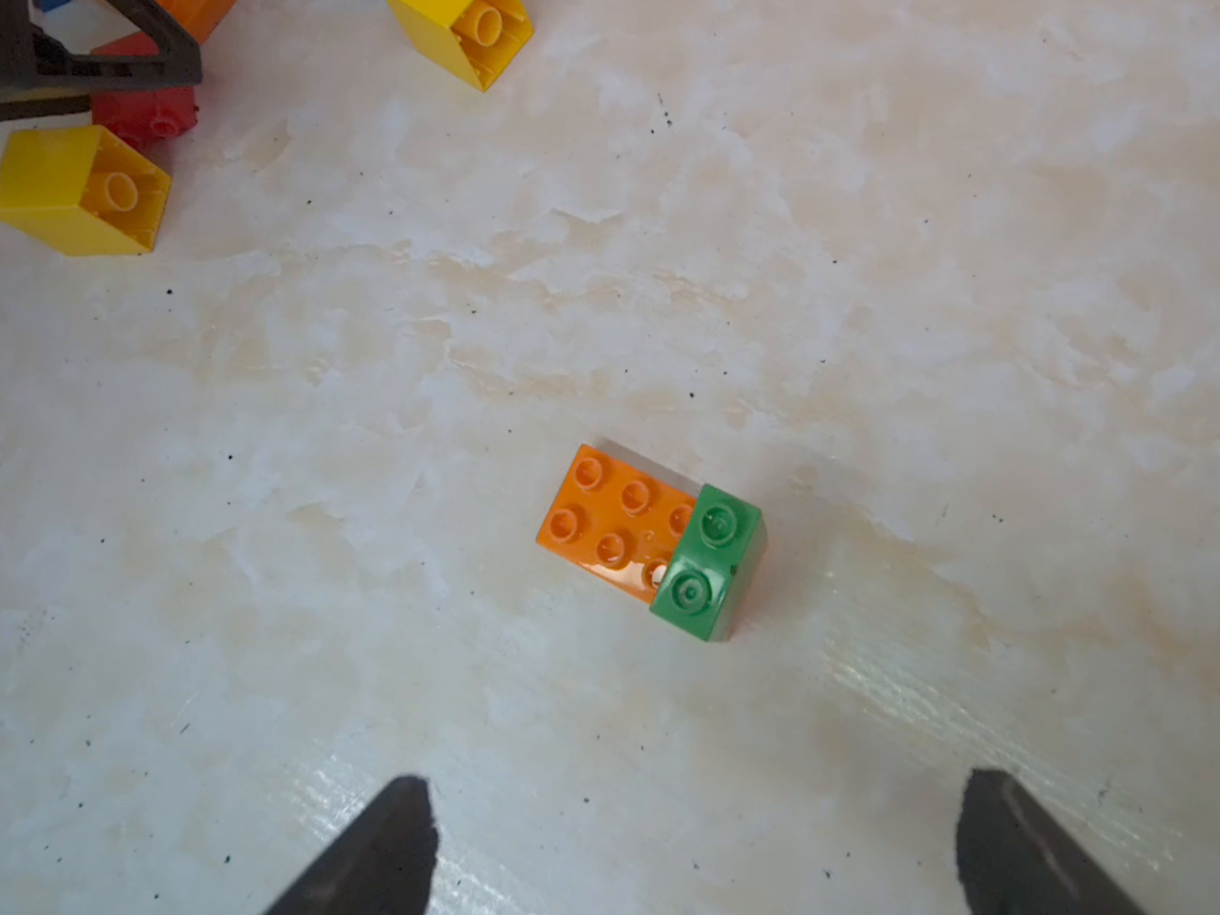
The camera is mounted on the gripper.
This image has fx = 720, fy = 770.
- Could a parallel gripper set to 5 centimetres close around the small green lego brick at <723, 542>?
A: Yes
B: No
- A
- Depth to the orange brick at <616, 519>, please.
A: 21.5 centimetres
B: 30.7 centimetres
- A
